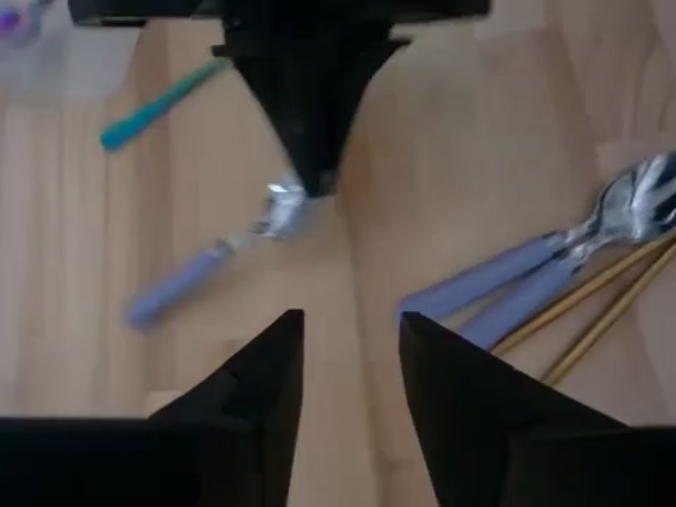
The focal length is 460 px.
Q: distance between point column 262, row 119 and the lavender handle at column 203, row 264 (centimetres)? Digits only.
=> 10.2
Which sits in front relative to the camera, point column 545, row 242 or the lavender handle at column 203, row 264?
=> point column 545, row 242
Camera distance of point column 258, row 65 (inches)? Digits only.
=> 7.7
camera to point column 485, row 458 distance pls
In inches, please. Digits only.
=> 2.7
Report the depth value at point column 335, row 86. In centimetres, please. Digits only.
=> 19.7
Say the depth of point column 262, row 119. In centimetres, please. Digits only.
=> 29.7
